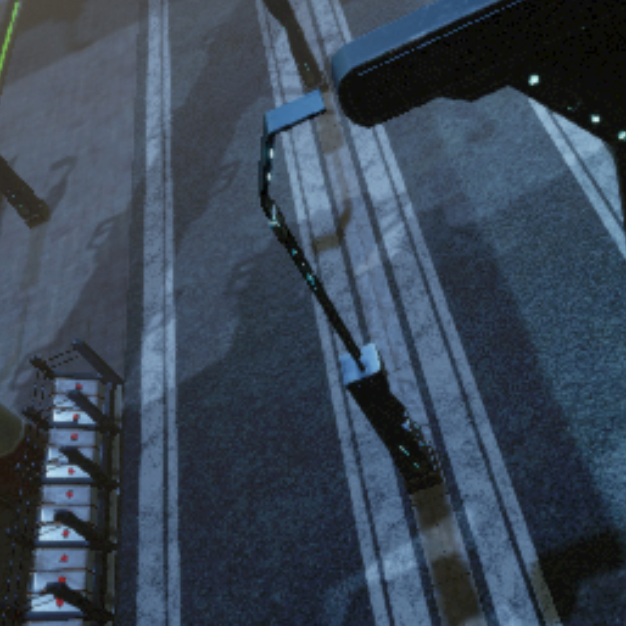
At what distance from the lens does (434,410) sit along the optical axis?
1145cm

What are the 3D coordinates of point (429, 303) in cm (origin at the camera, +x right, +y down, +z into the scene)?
(198, -10, 1296)

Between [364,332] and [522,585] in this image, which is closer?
[522,585]

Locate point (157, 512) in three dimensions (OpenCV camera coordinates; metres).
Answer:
(-2.44, 3.23, 12.37)

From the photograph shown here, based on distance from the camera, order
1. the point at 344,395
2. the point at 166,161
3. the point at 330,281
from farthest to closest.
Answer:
the point at 166,161, the point at 330,281, the point at 344,395

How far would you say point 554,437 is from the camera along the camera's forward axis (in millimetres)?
10228

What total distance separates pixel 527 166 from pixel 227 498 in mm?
7899

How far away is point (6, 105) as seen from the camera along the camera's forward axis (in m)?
26.6

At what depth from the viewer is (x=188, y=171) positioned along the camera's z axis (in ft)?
62.9

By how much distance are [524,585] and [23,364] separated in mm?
11665

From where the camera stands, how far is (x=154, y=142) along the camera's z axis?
2082cm

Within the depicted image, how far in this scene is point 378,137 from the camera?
55.3ft

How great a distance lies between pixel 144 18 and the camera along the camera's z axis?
2670cm

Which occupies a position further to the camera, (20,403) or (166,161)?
(166,161)

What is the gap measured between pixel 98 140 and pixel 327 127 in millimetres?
7390

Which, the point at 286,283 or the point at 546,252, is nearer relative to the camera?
the point at 546,252

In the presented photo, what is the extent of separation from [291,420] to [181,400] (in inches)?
94.9

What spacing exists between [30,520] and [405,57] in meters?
9.80

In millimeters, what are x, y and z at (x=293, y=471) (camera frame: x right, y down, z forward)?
(-269, 2467, 11767)

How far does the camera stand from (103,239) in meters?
18.7

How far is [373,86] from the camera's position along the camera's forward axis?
8.81 metres

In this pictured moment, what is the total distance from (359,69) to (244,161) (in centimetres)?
1001

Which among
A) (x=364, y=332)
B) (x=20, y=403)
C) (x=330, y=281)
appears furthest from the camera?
(x=20, y=403)
